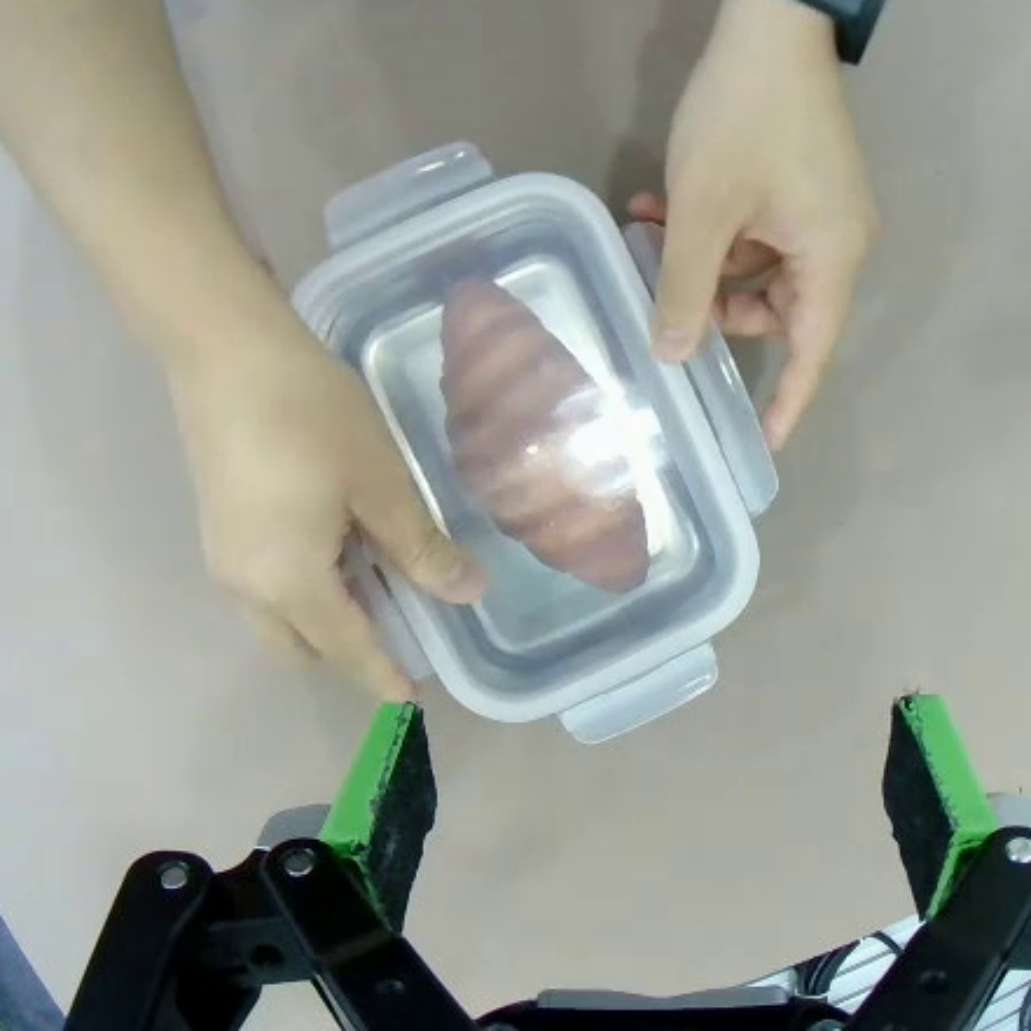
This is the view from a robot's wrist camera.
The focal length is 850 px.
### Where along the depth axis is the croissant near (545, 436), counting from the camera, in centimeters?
The range from the camera to the croissant near (545, 436) is 32.8cm.

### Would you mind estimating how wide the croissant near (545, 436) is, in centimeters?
The width across the croissant near (545, 436) works out to 6.1cm.

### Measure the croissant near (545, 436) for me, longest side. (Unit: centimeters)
The overall length of the croissant near (545, 436) works out to 13.0cm.

